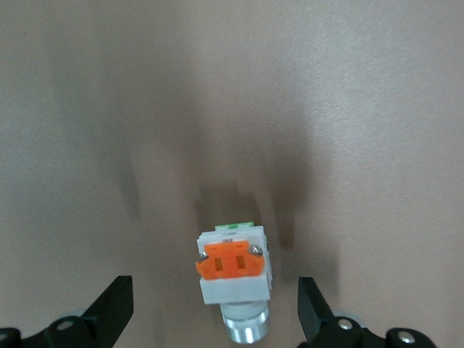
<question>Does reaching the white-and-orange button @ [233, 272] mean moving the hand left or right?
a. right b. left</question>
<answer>a.</answer>
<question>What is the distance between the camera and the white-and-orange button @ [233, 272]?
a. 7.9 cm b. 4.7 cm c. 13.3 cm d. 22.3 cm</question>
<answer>c.</answer>
